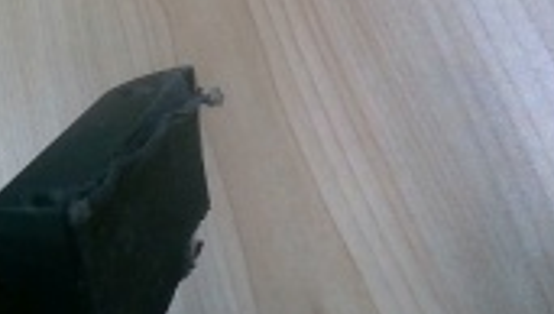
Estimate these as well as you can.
depth of the spot at <338, 182> relative to the spot at <76, 166>, how much more
A rough figure will do. Don't use digits.
ninety-two millimetres

Has the spot at <364, 144> got more than 400 millimetres of space between it and the camera?
no

Range to the spot at <260, 173>? A rough figure will do. Don't use digits.
one hundred seventy-two millimetres

Where along the depth axis is the spot at <335, 11>, counting from the camera? A rough figure will do. Don't use digits.
one hundred eighty-one millimetres

Between the spot at <335, 11> and the spot at <361, 160>, what's the distance? A rough figure will do. Don't use digits.
forty-two millimetres

What distance is the spot at <338, 241> from the camera at? A rough figure will do. Don't use digits.
one hundred sixty-two millimetres

How much distance separates the camera from the spot at <361, 160>? A rough figure will do. Don't use digits.
one hundred sixty-seven millimetres

